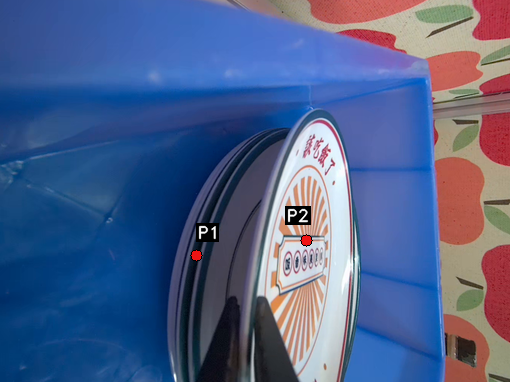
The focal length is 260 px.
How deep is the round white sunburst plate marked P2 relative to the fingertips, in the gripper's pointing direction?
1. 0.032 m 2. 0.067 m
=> 2. 0.067 m
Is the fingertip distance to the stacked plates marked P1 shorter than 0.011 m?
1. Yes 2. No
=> 2. No
